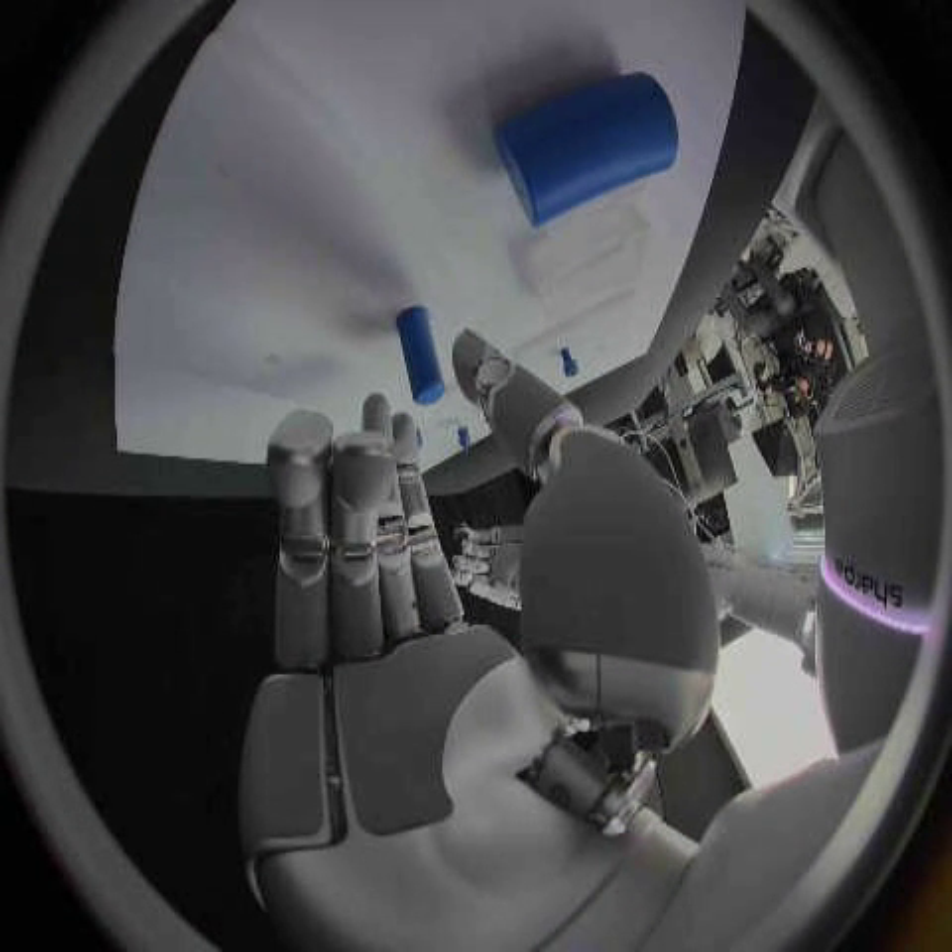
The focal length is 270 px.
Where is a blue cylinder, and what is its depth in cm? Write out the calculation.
Pixel: (421, 361)
Edge pixels: (410, 309), (431, 402)
Size in pixels = √((431 − 410)² + (402 − 309)²) = 95 px
True size ≈ 4.2 cm
Distance = focal length × true size / size in pixels = 270 × 4.2 / 95 = 11.9 cm
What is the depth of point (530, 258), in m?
0.127
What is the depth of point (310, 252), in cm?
7.8
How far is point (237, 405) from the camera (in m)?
0.129
